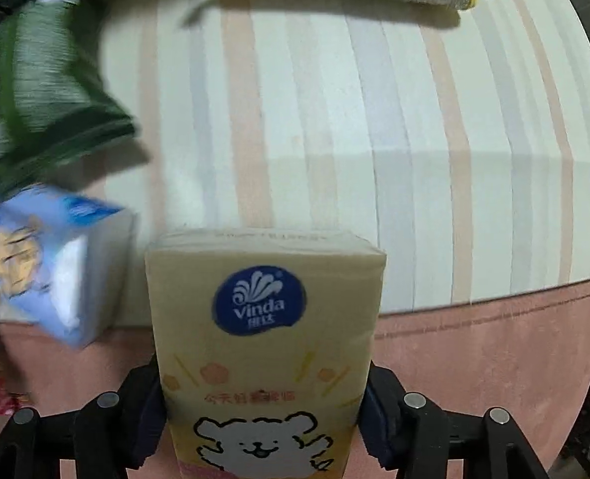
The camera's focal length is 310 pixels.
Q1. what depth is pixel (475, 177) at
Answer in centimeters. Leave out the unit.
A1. 11.7

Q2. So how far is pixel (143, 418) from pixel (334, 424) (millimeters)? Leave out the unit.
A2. 57

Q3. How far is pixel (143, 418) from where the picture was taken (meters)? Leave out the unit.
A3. 0.064

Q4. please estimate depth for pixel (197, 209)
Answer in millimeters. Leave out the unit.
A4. 119

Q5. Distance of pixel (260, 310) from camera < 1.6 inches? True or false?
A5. false

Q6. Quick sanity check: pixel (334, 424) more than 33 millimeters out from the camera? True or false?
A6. true

